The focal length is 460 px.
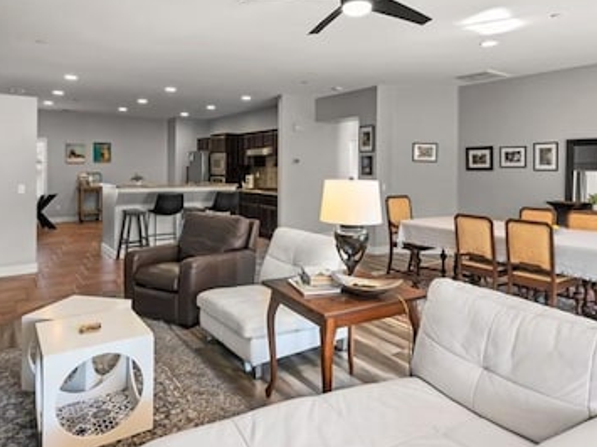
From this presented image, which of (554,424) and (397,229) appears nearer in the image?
(554,424)

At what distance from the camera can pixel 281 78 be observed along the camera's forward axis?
6.13m

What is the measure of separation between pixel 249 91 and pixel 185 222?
3.68 m

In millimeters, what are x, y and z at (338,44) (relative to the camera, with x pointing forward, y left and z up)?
(4475, -406, 1835)

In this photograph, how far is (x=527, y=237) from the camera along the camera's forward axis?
3.81 meters

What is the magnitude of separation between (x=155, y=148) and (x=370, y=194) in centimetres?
980

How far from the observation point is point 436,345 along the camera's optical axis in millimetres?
1931

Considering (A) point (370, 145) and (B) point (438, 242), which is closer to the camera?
(B) point (438, 242)

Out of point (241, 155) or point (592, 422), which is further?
point (241, 155)

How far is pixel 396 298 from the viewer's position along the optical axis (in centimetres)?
241

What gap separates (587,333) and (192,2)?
124 inches

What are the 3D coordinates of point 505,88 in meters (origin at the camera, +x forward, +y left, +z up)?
(6.26, -2.89, 1.92)

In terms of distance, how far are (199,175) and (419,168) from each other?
6078 mm

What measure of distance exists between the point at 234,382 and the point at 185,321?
0.99m

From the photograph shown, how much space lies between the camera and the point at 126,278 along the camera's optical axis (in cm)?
405

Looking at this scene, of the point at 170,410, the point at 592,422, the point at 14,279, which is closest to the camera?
the point at 592,422

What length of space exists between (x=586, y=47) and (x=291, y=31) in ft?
10.1

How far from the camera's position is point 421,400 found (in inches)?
71.3

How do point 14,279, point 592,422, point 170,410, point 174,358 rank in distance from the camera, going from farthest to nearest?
1. point 14,279
2. point 174,358
3. point 170,410
4. point 592,422

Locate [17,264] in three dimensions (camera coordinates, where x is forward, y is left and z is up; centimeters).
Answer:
(564, 346, -48)

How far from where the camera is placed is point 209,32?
4.01m

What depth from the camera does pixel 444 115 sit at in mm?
6936

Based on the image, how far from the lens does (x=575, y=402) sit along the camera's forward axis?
1.49m
